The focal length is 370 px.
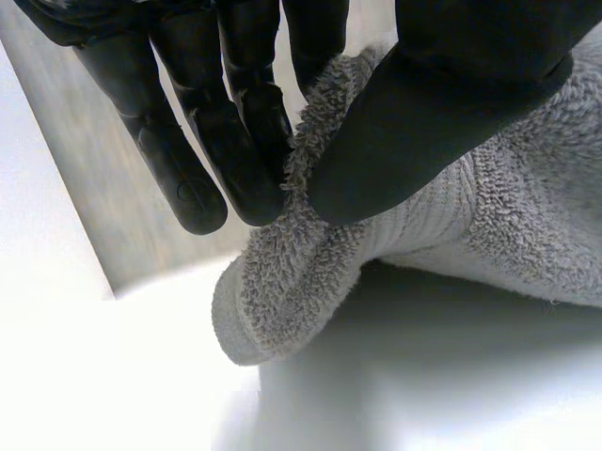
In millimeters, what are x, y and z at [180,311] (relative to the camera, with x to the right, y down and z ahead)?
(-176, 120, 531)

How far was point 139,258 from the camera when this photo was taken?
594 mm

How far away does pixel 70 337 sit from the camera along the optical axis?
469mm

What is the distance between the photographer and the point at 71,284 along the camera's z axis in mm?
503

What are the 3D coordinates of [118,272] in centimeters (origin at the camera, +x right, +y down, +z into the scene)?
(-29.8, 7.2, 59.6)

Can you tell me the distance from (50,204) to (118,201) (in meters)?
0.091

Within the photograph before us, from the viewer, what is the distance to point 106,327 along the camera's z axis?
548mm

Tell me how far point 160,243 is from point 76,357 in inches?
7.76

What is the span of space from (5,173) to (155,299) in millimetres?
273

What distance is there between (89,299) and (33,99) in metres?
0.302

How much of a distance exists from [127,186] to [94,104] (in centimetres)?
12.7

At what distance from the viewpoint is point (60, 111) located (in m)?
0.539

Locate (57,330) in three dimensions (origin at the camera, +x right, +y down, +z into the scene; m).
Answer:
(-0.303, 0.127, 0.455)

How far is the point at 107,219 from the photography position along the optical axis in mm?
577

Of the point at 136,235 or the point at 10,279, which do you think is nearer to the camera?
the point at 10,279

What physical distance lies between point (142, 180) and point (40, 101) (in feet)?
0.582

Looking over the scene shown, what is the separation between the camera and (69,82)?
0.533 meters

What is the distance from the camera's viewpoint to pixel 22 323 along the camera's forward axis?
0.407m

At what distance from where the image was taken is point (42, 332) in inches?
16.97
